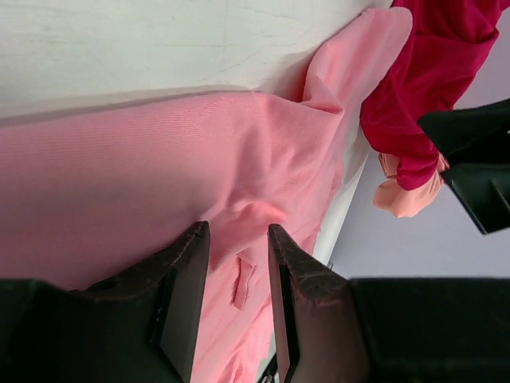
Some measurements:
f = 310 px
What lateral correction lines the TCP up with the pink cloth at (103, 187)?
left: 3.7 centimetres
